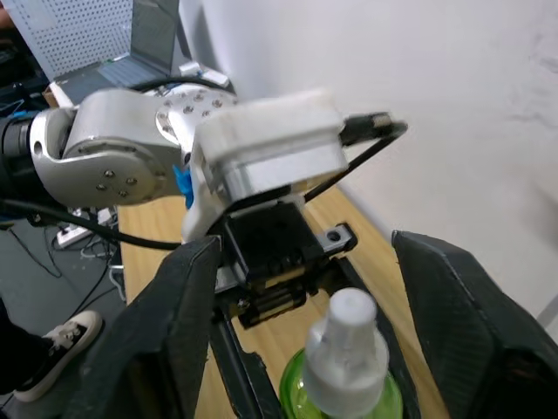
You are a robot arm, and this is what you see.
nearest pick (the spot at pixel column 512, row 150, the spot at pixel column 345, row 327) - the spot at pixel column 345, row 327
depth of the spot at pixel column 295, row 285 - 15.6 centimeters
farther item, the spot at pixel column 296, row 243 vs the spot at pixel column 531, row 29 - the spot at pixel column 531, row 29
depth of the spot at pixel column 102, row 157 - 17.1 centimeters
